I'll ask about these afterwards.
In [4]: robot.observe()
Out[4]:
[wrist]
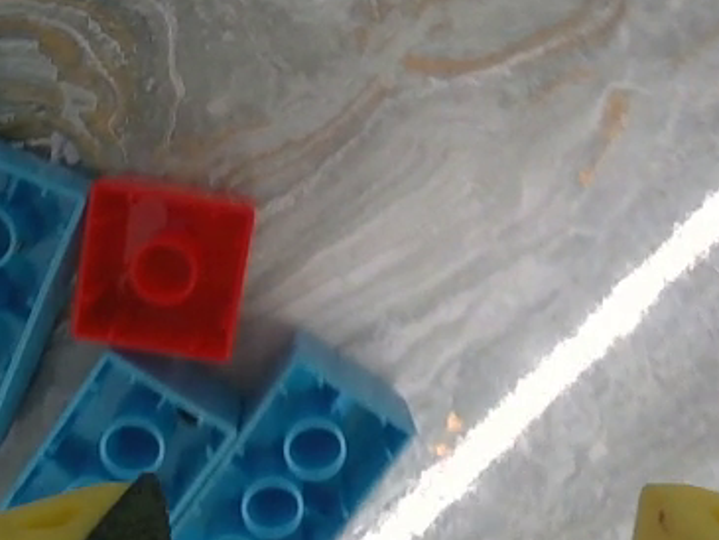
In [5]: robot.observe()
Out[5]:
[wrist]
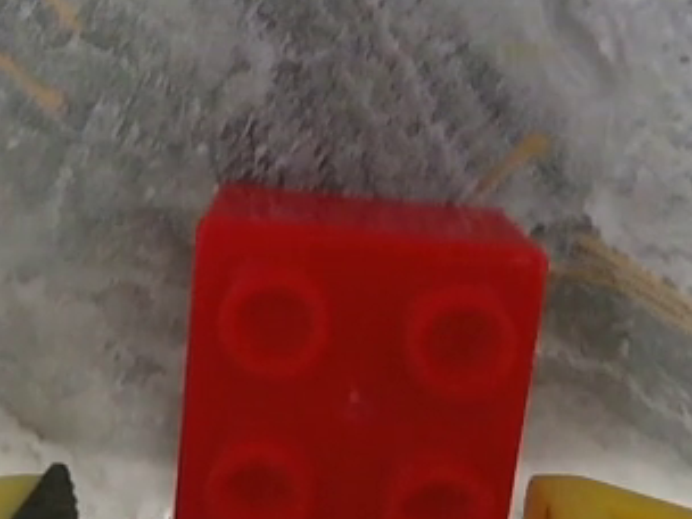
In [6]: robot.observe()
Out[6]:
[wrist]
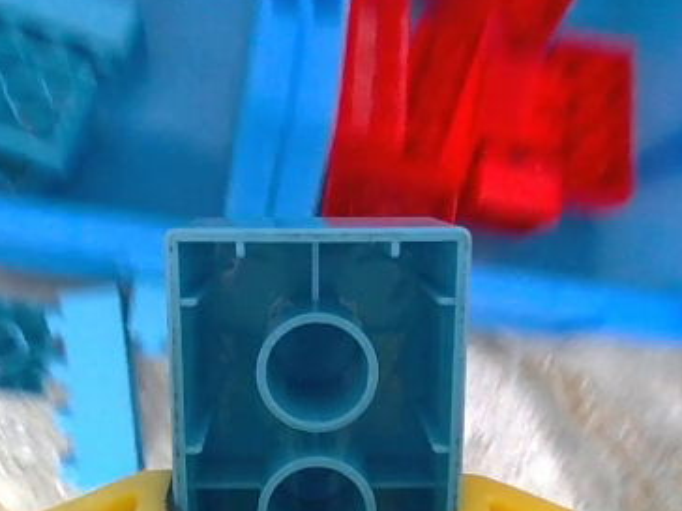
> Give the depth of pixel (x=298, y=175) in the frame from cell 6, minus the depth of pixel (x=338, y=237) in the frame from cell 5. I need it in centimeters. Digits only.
11.1
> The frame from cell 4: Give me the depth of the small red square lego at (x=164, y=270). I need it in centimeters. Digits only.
15.6
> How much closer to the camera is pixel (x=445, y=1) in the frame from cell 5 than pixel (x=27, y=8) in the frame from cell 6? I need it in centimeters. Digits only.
15.0
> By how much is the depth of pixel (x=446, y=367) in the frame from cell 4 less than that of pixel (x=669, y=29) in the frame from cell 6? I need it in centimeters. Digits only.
8.3
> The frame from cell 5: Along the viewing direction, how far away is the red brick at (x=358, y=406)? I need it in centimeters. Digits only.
8.2
